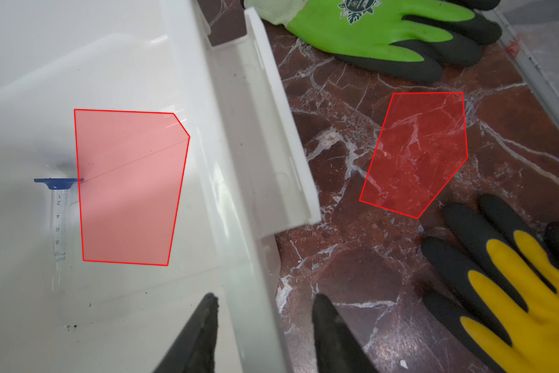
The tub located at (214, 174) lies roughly 0.052 m from the fingertips.
